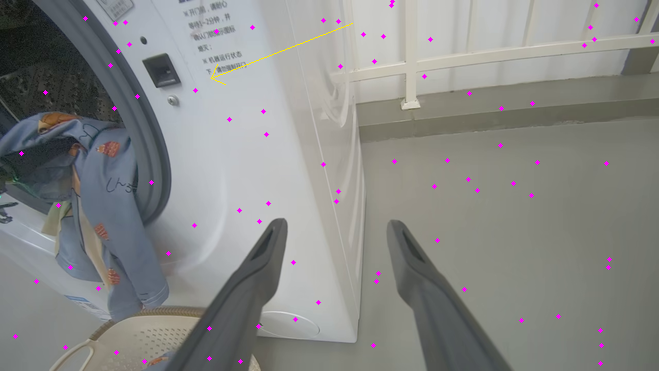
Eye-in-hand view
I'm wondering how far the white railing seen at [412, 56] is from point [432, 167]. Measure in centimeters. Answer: It comes to 38.3 cm.
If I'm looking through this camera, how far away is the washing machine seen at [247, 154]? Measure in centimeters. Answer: Around 19.5 cm.
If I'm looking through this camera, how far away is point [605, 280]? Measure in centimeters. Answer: 41.1 cm or so.
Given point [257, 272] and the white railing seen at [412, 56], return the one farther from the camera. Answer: It would be the white railing seen at [412, 56].
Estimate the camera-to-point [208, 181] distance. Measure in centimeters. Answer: Roughly 24.4 cm.
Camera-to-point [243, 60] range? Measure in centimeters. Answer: It's roughly 15.3 cm from the lens.
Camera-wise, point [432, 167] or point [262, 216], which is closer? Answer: Point [262, 216] is the nearer one.
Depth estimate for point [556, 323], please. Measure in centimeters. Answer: About 38.0 cm.
